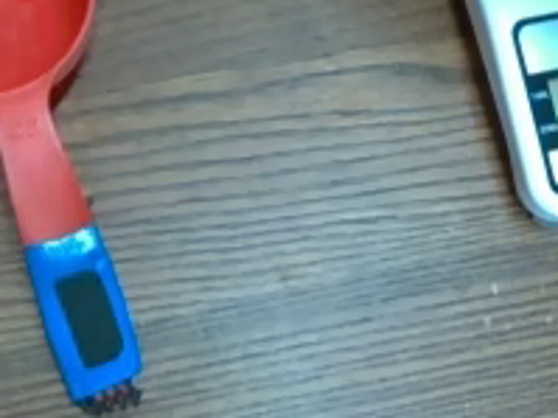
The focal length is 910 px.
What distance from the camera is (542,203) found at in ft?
0.92

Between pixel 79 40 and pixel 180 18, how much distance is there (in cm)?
4.6

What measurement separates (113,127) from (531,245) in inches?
5.38

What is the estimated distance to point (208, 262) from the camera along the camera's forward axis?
27.7 centimetres

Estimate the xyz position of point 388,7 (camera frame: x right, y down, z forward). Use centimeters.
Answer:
(3.6, -6.6, 30.6)

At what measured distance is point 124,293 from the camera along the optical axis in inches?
10.59

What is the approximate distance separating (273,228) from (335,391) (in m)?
0.05

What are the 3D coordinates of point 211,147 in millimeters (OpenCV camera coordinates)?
(-21, -19, 287)

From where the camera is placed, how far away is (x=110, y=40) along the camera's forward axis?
0.29m

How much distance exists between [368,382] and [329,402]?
1.3 centimetres

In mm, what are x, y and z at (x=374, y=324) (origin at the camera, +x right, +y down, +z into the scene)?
(29, 35, 278)

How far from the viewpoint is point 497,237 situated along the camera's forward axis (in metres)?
0.29

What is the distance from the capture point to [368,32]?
0.994 feet

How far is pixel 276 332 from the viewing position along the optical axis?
0.27m

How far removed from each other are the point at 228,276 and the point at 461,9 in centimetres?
12.0

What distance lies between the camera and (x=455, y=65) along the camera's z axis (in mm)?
304

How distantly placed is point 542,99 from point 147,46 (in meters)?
0.12

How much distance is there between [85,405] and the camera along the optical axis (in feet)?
0.85
